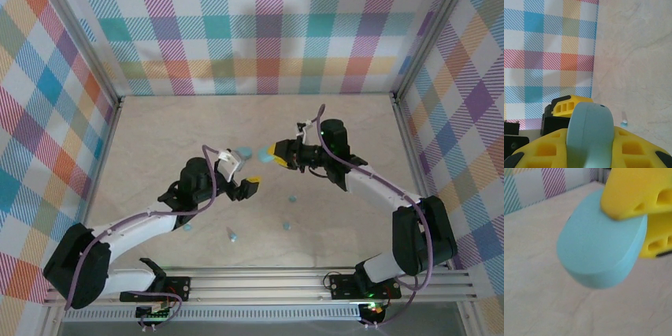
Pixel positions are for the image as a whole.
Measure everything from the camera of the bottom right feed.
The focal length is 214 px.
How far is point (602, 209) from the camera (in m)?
0.111
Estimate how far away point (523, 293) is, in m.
0.354
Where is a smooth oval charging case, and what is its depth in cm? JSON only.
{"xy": [596, 251], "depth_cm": 10.2}
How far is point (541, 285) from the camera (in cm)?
37.0
